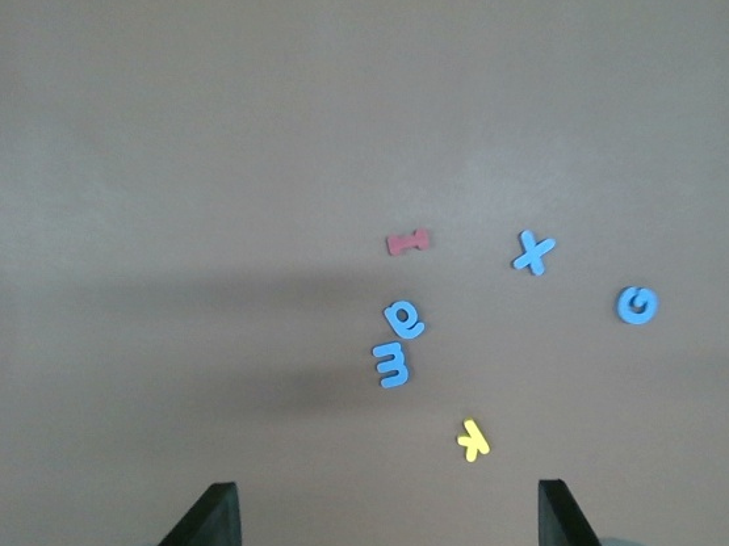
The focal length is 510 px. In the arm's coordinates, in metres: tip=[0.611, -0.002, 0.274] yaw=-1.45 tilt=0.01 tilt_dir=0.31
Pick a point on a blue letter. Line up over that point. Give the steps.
Blue letter: at (407, 328)
Where the gripper would land: (408, 339)
Error right in the picture ≈ 0.000 m
Error up in the picture ≈ 0.009 m
Picture right, in the arm's axes = (cos(yaw), sin(yaw)) = (cos(-1.45), sin(-1.45)) = (0.121, -0.993)
Picture up, in the arm's axes = (-sin(yaw), cos(yaw)) = (0.993, 0.121)
Move = error right × picture right + error up × picture up = 0.000 × (0.121, -0.993) + 0.009 × (0.993, 0.121) = (0.009, 0.001) m
Target = tip + move = (0.611, -0.002) + (0.009, 0.001) = (0.620, -0.001) m
Distance to move = √(0.009² + 0.001²) = 0.009 m
Lined up to begin with (within 0.02 m)? 0.009 < 0.02, so yes
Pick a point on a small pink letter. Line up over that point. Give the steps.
Small pink letter: at (418, 239)
Where the gripper would land: (408, 339)
Error right in the picture ≈ 0.010 m
Error up in the picture ≈ 0.084 m
Picture right, in the arm's axes = (cos(yaw), sin(yaw)) = (cos(-1.45), sin(-1.45)) = (0.121, -0.993)
Picture up, in the arm's axes = (-sin(yaw), cos(yaw)) = (0.993, 0.121)
Move = error right × picture right + error up × picture up = 0.010 × (0.121, -0.993) + 0.084 × (0.993, 0.121) = (0.085, 0.000) m
Target = tip + move = (0.611, -0.002) + (0.085, 0.000) = (0.696, -0.002) m
Distance to move = √(0.085² + 0.000²) = 0.085 m
Lined up to begin with (within 0.02 m)? 0.085 ≥ 0.02, so no
